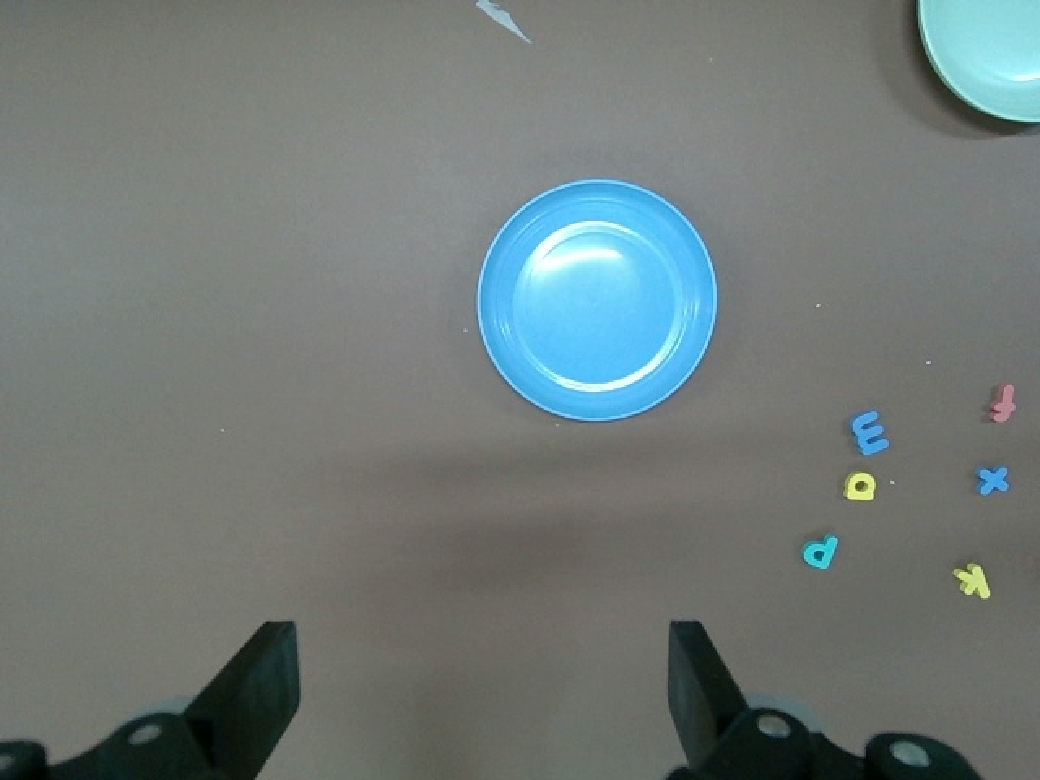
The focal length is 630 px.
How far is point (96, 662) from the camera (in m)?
0.604
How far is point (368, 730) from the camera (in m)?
0.608
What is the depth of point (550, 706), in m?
0.600
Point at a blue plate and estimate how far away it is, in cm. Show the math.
Position in the image: (597, 293)
Endpoints: (597, 181), (597, 420)
Apparent span = 420 - 181 = 239 px
Real span ≈ 19.7 cm
Distance = focal length × real span / apparent span = 630 × 19.7 / 239 = 51.9 cm
